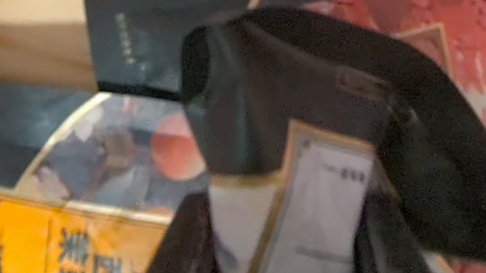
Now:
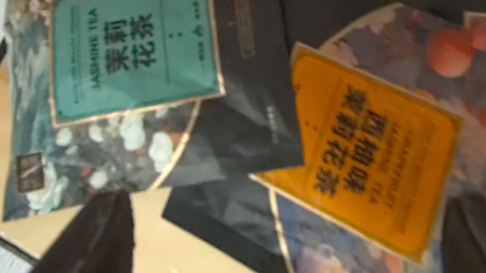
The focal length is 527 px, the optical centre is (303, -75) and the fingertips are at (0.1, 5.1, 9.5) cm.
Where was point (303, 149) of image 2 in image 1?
out of view
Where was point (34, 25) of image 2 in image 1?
out of view
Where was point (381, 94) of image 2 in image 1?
[106, 228]
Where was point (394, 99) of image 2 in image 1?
[123, 230]
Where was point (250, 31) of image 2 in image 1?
out of view
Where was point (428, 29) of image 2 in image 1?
[148, 119]
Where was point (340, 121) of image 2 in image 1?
out of view
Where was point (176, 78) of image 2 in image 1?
out of view
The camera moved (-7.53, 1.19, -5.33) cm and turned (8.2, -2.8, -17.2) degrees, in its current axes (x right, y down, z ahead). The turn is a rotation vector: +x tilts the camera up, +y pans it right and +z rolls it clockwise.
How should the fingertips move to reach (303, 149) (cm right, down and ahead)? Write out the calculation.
Match in image 1: out of view, so can't triangulate
Depth ≈ 15.3 cm
Right of the camera ≈ 0.0 cm
Down from the camera ≈ 6.1 cm
From the fingertips = (right, down, depth) - fingertips = (0.0, 6.1, 15.3) - (0.1, 5.1, 9.5) = (-0.1, 1.0, 5.8) cm
Between the fingers? no
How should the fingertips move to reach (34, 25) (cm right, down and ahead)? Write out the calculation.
Match in image 1: out of view, so can't triangulate
Depth ≈ 17.2 cm
Right of the camera ≈ -8.8 cm
Down from the camera ≈ 3.0 cm
From the fingertips = (right, down, depth) - fingertips = (-8.8, 3.0, 17.2) - (0.1, 5.1, 9.5) = (-8.9, -2.1, 7.7) cm
Between the fingers? no
